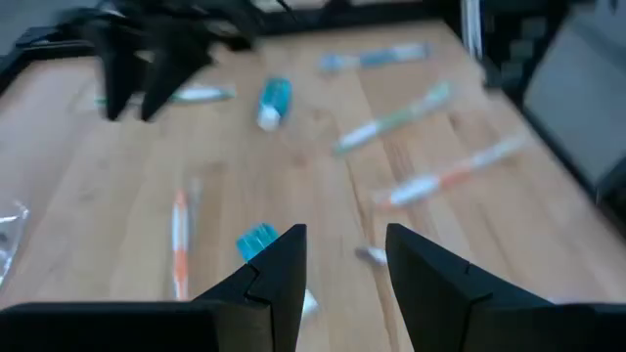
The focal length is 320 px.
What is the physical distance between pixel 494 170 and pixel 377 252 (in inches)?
6.62

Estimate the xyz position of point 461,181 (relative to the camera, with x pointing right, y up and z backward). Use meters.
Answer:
(0.155, -0.002, -0.337)

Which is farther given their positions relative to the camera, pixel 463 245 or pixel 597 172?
pixel 597 172

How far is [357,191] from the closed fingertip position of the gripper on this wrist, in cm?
22.8

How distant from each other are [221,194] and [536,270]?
307mm

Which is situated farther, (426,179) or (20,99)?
(20,99)

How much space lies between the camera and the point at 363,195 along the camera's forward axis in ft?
1.089

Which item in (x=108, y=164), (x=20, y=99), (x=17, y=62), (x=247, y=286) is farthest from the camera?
(x=17, y=62)

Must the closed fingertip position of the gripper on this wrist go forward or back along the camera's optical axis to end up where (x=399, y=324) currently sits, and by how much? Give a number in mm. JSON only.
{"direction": "forward", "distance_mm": 141}

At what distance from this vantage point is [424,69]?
469 millimetres

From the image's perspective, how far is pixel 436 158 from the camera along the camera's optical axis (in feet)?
1.175

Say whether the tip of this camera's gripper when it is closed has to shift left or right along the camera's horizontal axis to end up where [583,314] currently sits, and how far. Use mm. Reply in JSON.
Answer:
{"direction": "right", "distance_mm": 21}

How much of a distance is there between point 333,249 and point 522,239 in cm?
17.6

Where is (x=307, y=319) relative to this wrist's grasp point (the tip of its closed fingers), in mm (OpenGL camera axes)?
(-16, -94, -146)

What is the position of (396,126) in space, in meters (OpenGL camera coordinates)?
(0.101, 0.066, -0.395)

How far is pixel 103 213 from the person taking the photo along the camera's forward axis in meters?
0.330

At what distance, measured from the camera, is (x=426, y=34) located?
0.532 meters

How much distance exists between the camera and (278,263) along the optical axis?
0.247 ft

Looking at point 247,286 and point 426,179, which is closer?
point 247,286

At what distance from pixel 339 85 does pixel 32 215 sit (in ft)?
1.298

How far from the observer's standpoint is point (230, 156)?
374mm

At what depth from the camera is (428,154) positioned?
0.364 m

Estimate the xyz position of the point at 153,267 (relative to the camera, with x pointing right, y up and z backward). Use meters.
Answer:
(-0.149, -0.081, -0.289)

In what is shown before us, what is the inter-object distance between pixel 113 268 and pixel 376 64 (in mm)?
427

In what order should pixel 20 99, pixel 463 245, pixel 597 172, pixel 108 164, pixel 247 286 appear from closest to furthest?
pixel 247 286 < pixel 463 245 < pixel 597 172 < pixel 108 164 < pixel 20 99

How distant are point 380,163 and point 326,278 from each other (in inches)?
5.77

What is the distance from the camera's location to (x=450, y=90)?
436mm
